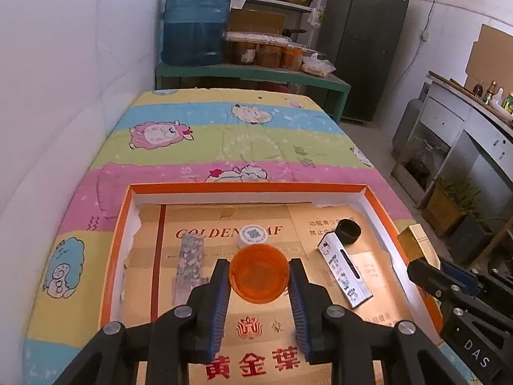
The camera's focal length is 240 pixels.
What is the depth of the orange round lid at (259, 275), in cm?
12.2
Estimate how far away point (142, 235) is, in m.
0.228
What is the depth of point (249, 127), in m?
0.444
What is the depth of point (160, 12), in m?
0.627
